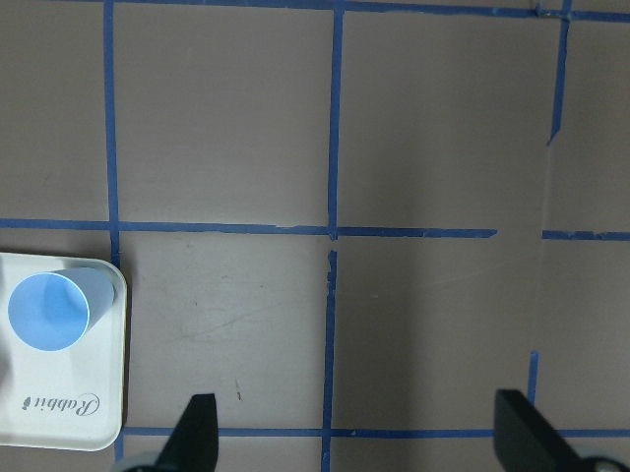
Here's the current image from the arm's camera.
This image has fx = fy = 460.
### Do you think point [329, 138] or point [540, 421] is closer to the camera? Use a full sentence.
Between point [329, 138] and point [540, 421], the one closer to the camera is point [540, 421].

### Depth reading at point [283, 157] in metres? Use a full sentence.
Seen from the camera, point [283, 157] lies at a depth of 0.499 meters.

### how far past point [508, 449] is point [547, 69], depth-wise
Report lengths in metres. Use a full sentence.
The distance from the camera to point [547, 69] exceeds that to point [508, 449] by 0.362 meters.

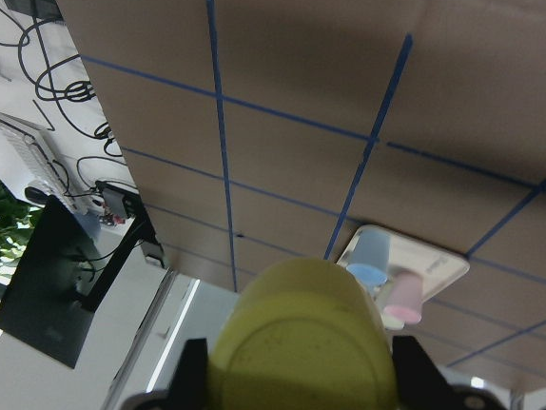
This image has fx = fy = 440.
### Do you think point [381, 372] or point [10, 166] is closer to the camera? Use a full sentence.
Between point [381, 372] and point [10, 166], the one closer to the camera is point [381, 372].

### Depth reading at point [221, 140] in metres? Use a full sentence.
Seen from the camera, point [221, 140] lies at a depth of 0.770 meters.

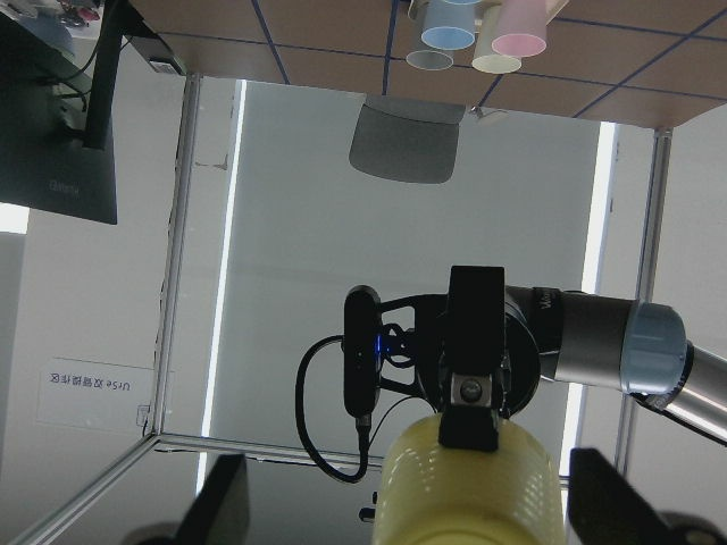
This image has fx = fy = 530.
### Do you think point [575, 60] or point [476, 92] is closer to the camera? Use a full sentence.
Between point [575, 60] and point [476, 92], the one closer to the camera is point [575, 60].

### Depth reading at point [692, 346] in metres? Use a full sentence.
Seen from the camera, point [692, 346] lies at a depth of 0.523 meters.

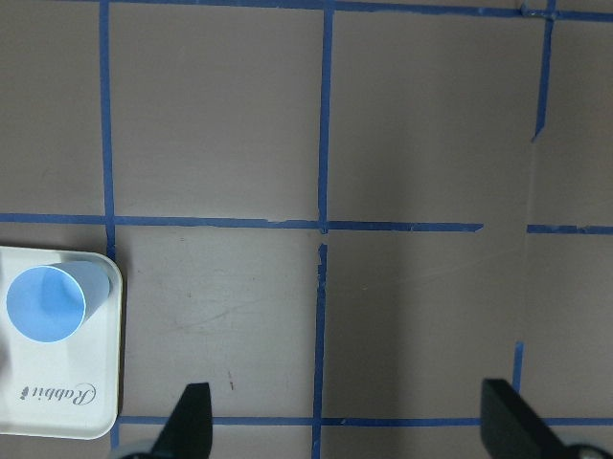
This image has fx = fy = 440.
### Depth reading at point [313, 181] in metres? Use a full sentence.
Seen from the camera, point [313, 181] lies at a depth of 0.503 meters.

